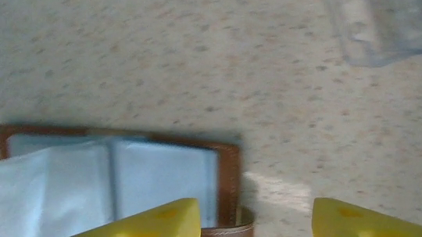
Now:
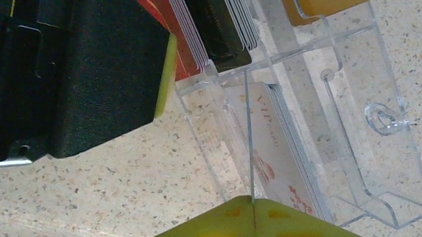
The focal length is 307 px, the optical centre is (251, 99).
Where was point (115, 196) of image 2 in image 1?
[248, 35]
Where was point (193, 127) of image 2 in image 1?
out of view
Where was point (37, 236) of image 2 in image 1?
[168, 84]
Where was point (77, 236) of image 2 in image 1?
[210, 85]
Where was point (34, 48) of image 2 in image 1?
moved
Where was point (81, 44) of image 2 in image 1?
moved
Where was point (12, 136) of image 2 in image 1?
moved
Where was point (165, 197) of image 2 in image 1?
[309, 34]
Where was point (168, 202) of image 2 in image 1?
[313, 41]
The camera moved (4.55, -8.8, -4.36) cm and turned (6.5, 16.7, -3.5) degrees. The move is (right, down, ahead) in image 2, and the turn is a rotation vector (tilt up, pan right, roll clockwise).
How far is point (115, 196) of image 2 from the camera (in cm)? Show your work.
In image 1: (248, 35)
Lens distortion: small
Without the rotation = (248, 35) rotated by (-6.5, -16.7, 3.5) degrees = (160, 66)
Shift in y = 66 - 196 = -130 px
Pixels from centre = 66 - 99 = -33 px
Depth = (focal length × move down - pixels from centre × move ahead) / shift = (307 × (-8.8) - (-33) × (-4.36)) / (-130) = (-2701.6 - 143.88) / (-130) = -2845.48 / (-130) = 21.9 cm
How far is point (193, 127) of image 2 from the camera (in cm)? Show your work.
In image 1: out of view, so can't triangulate
Estimated depth ≈ 22.3 cm
